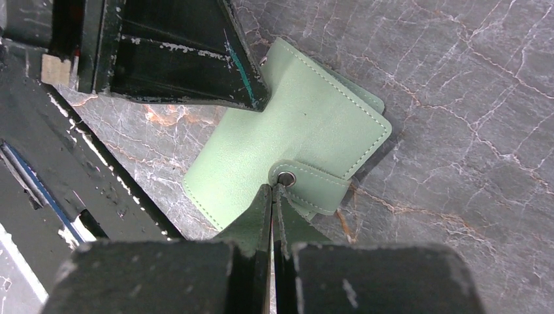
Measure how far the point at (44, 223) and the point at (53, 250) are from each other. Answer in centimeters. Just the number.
2.3
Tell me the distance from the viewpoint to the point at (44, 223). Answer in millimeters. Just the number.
222
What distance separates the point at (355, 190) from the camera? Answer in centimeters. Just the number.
15.6
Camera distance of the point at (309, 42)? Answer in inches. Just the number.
6.5
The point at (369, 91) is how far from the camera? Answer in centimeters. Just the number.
15.1
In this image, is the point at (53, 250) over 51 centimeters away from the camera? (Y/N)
N
